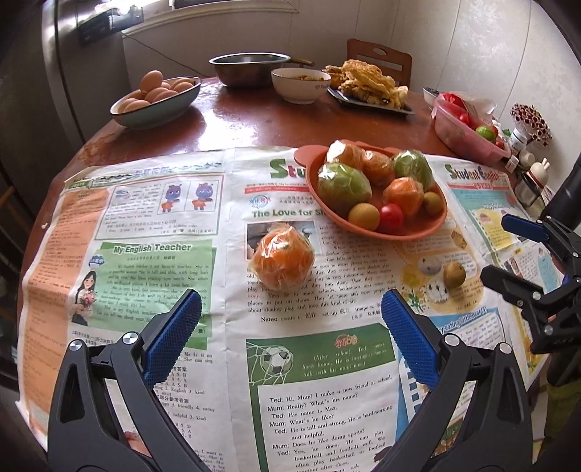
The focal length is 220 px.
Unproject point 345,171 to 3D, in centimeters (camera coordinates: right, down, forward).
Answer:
(4.7, -5.2, 18.3)

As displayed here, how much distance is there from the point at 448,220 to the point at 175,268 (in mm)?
289

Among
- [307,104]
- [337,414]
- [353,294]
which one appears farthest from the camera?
[307,104]

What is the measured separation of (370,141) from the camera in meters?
0.311

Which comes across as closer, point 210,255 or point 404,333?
point 404,333

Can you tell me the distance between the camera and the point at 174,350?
0.245 feet

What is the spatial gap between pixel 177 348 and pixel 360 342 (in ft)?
0.389

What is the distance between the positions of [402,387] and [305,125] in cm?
34.7

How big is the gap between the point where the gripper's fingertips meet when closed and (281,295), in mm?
29

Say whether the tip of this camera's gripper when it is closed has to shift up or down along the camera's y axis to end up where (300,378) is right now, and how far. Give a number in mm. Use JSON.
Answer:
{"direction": "down", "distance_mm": 59}

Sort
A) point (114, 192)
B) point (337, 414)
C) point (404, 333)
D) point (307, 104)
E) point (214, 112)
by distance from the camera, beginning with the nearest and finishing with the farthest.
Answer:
1. point (404, 333)
2. point (337, 414)
3. point (114, 192)
4. point (214, 112)
5. point (307, 104)

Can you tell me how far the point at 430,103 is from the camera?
482 mm

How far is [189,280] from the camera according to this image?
0.157m

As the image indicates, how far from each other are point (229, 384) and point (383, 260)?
0.155 meters

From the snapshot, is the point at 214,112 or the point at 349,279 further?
the point at 214,112

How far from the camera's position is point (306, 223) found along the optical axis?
19.8 cm

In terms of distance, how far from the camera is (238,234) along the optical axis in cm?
18.5

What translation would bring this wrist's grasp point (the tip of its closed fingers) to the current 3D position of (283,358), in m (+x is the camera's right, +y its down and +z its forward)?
(-0.004, 0.047, 0.000)

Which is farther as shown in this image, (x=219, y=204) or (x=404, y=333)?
(x=219, y=204)

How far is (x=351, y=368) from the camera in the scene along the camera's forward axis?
0.417 ft

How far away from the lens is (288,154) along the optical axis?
0.250 meters

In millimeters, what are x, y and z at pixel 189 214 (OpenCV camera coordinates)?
(-94, -18, 194)

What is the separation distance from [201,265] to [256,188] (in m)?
0.094

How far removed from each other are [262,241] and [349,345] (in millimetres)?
94

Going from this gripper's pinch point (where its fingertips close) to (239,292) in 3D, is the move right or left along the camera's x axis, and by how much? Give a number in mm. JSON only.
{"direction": "left", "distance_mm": 37}

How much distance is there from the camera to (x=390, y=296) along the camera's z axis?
103 mm

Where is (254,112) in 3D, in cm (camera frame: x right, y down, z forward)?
(-6.2, -20.4, 33.8)
